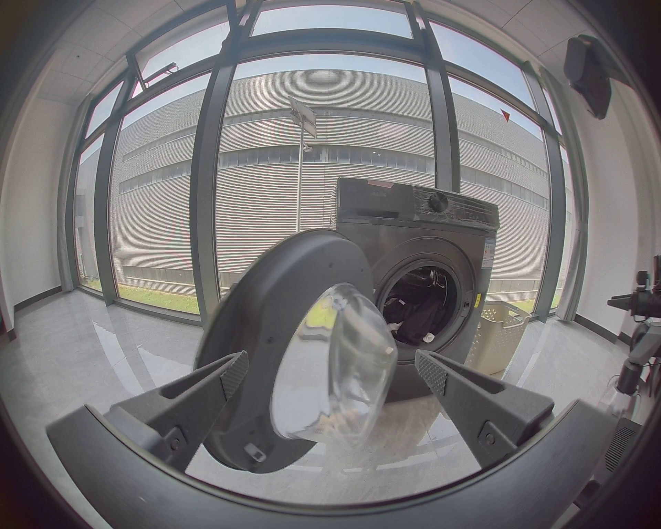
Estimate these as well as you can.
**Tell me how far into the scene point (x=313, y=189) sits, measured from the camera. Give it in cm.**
~99.9cm

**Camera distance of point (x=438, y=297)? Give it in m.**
~0.587m

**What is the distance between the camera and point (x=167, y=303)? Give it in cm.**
~116.8cm

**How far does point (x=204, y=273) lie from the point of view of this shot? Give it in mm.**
~973mm

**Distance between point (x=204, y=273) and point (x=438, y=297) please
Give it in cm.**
~123.1cm

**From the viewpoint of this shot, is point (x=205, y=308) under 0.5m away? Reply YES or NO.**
NO

